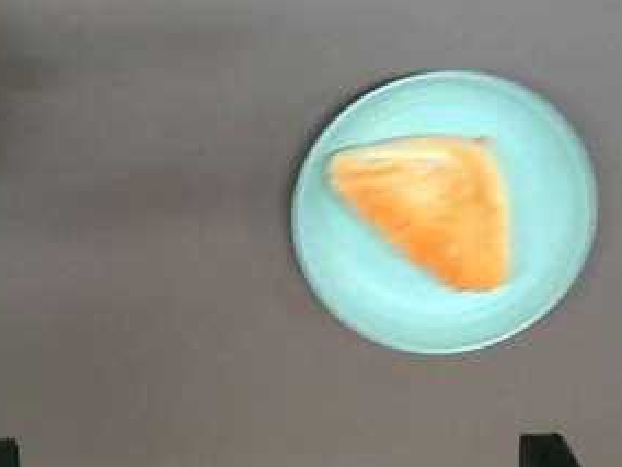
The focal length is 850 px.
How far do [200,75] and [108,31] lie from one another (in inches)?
2.63

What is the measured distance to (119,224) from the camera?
0.599 m

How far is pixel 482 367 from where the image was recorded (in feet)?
2.074

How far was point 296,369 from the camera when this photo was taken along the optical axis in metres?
0.636

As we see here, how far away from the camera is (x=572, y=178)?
56.6cm

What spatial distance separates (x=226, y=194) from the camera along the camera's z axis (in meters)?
0.589

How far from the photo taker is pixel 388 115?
55.7cm

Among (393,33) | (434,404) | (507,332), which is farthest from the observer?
(434,404)

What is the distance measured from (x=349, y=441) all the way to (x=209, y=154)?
0.245 metres

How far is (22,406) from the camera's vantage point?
652 mm

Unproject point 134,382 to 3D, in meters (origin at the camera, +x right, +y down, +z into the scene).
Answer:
(-0.130, 0.109, 0.642)

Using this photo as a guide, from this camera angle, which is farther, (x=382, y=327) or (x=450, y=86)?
(x=382, y=327)

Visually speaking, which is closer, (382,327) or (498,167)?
(498,167)

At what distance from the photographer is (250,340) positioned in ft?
2.062

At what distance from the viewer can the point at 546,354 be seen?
627mm

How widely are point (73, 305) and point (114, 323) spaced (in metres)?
0.032

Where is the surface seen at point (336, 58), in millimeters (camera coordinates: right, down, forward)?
(17, -117, 553)

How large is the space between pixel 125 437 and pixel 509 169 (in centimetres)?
34.8

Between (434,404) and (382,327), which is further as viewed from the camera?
(434,404)

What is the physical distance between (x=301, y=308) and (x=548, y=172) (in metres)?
0.199

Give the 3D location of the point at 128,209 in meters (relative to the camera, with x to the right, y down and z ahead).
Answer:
(-0.127, -0.018, 0.595)

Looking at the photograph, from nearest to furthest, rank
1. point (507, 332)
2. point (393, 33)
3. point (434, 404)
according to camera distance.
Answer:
point (393, 33) → point (507, 332) → point (434, 404)

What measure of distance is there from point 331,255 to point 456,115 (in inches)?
5.04
